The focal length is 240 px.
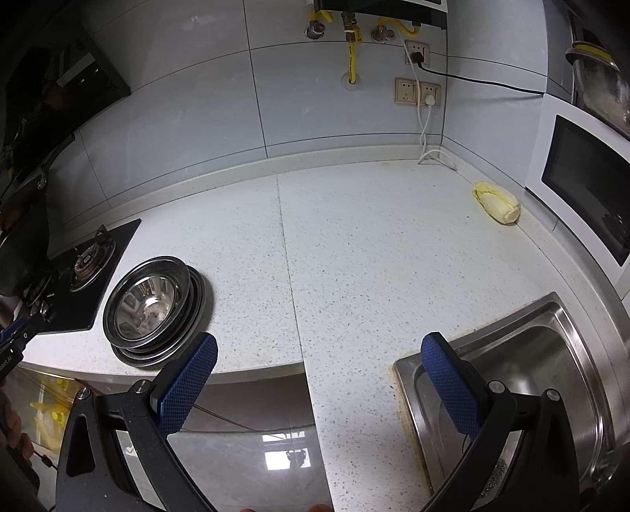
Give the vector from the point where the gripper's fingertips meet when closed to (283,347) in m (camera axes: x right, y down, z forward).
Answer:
(-0.042, 0.068, 0.160)

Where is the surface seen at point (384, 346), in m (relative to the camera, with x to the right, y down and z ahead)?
(0.084, 0.101, 0.278)

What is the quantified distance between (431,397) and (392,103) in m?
0.72

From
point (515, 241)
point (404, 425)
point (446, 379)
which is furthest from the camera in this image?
point (515, 241)

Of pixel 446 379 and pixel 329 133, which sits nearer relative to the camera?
pixel 446 379

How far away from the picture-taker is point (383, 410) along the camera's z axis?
8.75 inches

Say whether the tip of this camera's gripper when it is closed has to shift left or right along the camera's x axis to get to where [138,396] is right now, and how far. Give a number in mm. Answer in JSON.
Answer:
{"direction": "left", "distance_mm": 64}

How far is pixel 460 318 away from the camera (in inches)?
11.46

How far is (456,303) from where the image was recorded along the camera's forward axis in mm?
309

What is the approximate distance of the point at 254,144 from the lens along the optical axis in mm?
596

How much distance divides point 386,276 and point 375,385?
17.0cm

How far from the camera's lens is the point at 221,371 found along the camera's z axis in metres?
0.27

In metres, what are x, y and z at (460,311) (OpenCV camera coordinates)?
(0.208, 0.067, 0.300)

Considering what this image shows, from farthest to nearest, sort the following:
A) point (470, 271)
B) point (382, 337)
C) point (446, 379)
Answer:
point (470, 271) > point (382, 337) > point (446, 379)

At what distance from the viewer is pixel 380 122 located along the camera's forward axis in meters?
0.61

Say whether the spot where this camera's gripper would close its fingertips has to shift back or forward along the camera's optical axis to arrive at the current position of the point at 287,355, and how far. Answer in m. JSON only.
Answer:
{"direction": "forward", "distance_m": 0.152}

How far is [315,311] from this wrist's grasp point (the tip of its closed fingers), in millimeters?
198

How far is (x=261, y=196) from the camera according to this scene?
570 mm

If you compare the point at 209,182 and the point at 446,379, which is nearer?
the point at 446,379

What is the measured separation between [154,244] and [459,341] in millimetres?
626

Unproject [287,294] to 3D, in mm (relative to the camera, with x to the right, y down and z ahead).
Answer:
(-42, 43, 351)

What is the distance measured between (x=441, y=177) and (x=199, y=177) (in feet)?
2.29

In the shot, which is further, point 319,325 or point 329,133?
point 329,133

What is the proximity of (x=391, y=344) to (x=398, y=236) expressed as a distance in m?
0.22

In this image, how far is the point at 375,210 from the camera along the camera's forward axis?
0.49 metres

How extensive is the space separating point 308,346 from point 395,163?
2.002 feet

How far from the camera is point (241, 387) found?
13.32 inches
